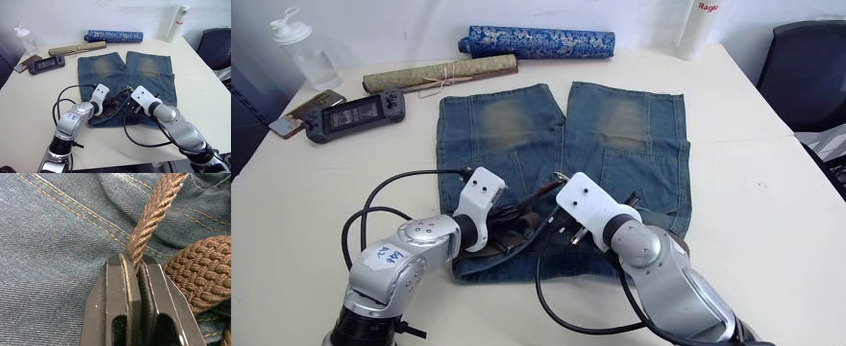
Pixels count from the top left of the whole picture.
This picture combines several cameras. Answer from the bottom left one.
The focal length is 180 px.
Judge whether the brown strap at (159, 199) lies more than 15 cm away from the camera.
No

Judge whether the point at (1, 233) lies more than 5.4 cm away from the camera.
Yes

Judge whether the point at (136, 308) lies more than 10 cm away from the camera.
No

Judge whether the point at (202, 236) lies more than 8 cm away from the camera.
Yes

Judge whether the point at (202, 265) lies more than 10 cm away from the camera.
No

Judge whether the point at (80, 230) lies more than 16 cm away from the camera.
No

